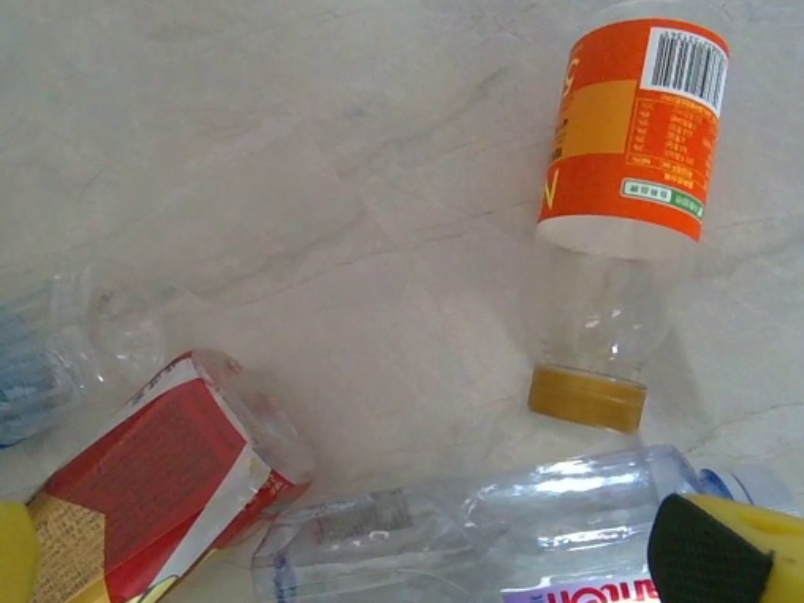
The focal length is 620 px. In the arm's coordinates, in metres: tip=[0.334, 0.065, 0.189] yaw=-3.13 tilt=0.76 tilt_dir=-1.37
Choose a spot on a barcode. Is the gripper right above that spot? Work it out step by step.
Barcode: at (686, 65)
Going straight down, the gripper lands at: (411, 497)
Gap right in the picture: about 0.107 m
Gap up in the picture: about 0.146 m
Picture right, in the arm's axes = (cos(yaw), sin(yaw)) = (cos(-3.13), sin(-3.13)) = (-1.000, -0.012)
Picture up, in the arm's axes = (-sin(yaw), cos(yaw)) = (0.012, -1.000)
Move = gap right * picture right + gap up * picture up = 0.107 * (-1.000, -0.012) + 0.146 * (0.012, -1.000) = (-0.105, -0.147) m
Target = tip + move = (0.334, 0.065) + (-0.105, -0.147) = (0.229, -0.082) m
Distance to move = sqrt((-0.105)^2 + (-0.147)^2) = 0.181 m
Lined up (within 0.02 m)? 0.181 >= 0.02, so no
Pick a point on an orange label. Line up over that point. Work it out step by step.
Orange label: at (644, 79)
Going straight down, the gripper lands at: (411, 497)
Gap right in the picture: about 0.092 m
Gap up in the picture: about 0.142 m
Picture right, in the arm's axes = (cos(yaw), sin(yaw)) = (cos(-3.13), sin(-3.13)) = (-1.000, -0.012)
Picture up, in the arm's axes = (-sin(yaw), cos(yaw)) = (0.012, -1.000)
Move = gap right * picture right + gap up * picture up = 0.092 * (-1.000, -0.012) + 0.142 * (0.012, -1.000) = (-0.090, -0.143) m
Target = tip + move = (0.334, 0.065) + (-0.090, -0.143) = (0.244, -0.078) m
Distance to move = sqrt((-0.090)^2 + (-0.143)^2) = 0.169 m
Lined up before the move (within 0.02 m)? 0.169 >= 0.02, so no
